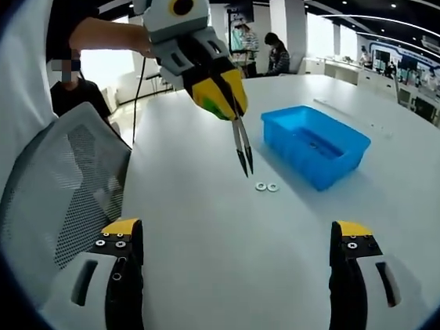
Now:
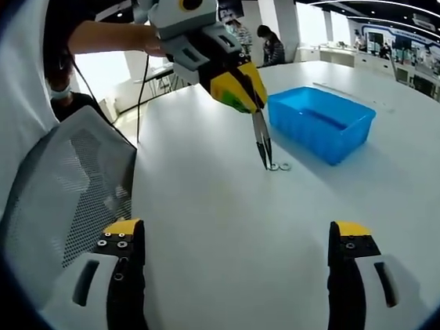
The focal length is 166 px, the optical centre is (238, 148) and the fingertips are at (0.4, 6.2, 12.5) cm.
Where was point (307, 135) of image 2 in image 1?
[299, 158]
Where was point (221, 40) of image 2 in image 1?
[209, 45]
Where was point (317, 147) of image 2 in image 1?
[307, 171]
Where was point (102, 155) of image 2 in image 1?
[97, 151]
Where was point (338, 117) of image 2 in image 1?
[333, 140]
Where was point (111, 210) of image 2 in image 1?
[104, 208]
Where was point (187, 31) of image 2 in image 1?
[177, 36]
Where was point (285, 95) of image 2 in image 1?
[282, 113]
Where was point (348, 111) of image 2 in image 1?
[344, 137]
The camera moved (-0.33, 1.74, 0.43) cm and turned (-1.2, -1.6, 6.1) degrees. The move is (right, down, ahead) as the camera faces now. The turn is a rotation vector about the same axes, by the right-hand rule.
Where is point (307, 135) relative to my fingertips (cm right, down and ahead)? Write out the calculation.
In image 1: (299, 158)
Lens distortion: too large to triangulate
Estimated depth ≈ 22.1 cm
Right of the camera ≈ 9.8 cm
Down from the camera ≈ -1.9 cm
From the fingertips = (right, down, depth) − fingertips = (9.8, -1.9, 22.1) − (0.4, 6.2, 12.5) = (9.4, -8.1, 9.6) cm
Is that point where the fingertips would close? no
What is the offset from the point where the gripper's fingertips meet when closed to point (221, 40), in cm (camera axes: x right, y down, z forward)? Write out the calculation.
In image 1: (209, 45)
Lens distortion: too large to triangulate
Estimated depth ≈ 15.8 cm
Right of the camera ≈ -1.9 cm
Down from the camera ≈ -12.2 cm
From the fingertips = (right, down, depth) − fingertips = (-1.9, -12.2, 15.8) − (0.4, 6.2, 12.5) = (-2.3, -18.4, 3.3) cm
Is that point where the fingertips would close? no
